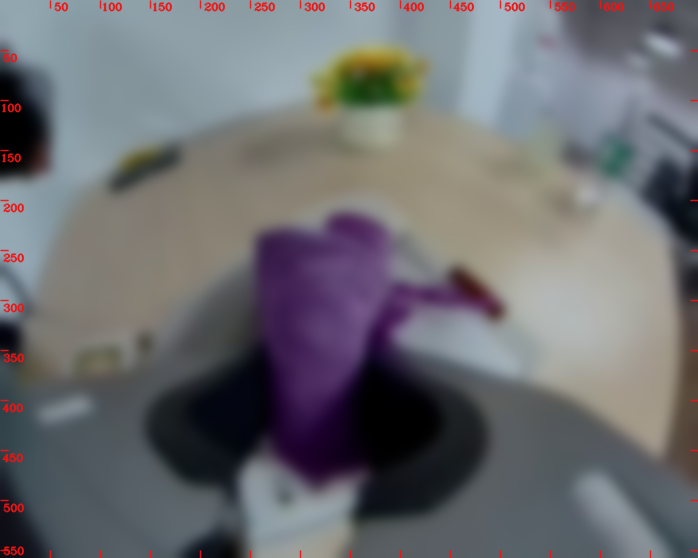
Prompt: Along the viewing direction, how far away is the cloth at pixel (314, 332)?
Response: Around 0.076 meters.

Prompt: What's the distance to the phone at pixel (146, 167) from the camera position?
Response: 0.342 meters or so.

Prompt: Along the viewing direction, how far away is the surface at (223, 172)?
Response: Close to 0.331 meters.

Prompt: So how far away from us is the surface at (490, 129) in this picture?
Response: 0.449 meters.

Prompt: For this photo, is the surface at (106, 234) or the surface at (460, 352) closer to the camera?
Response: the surface at (460, 352)

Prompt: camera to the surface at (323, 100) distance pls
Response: The depth is 0.285 meters.

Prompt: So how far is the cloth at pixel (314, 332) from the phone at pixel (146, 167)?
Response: Around 0.557 meters, point to point.

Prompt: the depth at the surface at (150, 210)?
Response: The surface at (150, 210) sits about 0.275 meters away.

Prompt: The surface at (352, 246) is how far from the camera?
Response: Around 0.086 meters.

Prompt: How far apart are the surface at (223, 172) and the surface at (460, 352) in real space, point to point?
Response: I'd say 0.412 meters.

